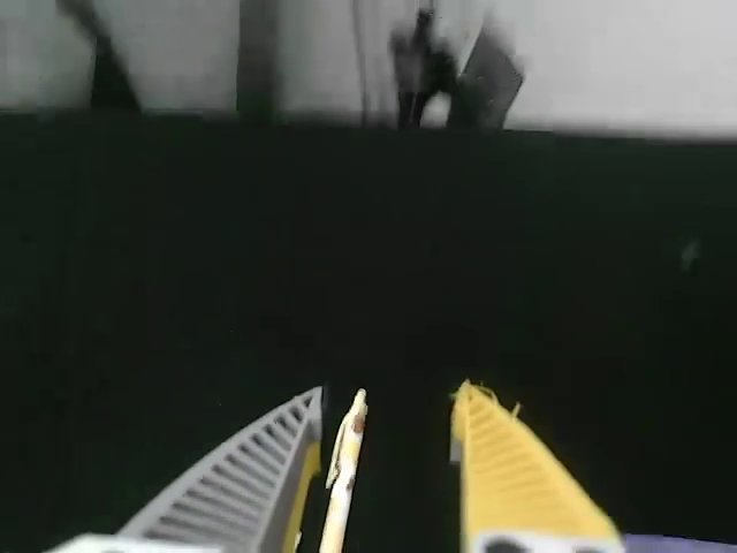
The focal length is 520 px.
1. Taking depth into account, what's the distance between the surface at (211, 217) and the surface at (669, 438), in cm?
Roughly 35.8 centimeters in a straight line.
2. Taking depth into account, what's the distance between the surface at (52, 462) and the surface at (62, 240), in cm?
Roughly 15.1 centimeters in a straight line.
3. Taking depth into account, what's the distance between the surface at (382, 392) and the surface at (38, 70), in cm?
Roughly 47.2 centimeters in a straight line.
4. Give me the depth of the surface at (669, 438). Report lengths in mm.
358 millimeters from the camera.
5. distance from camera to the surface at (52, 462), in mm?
The surface at (52, 462) sits about 291 millimeters away.
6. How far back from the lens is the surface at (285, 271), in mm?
Looks like 376 millimeters.
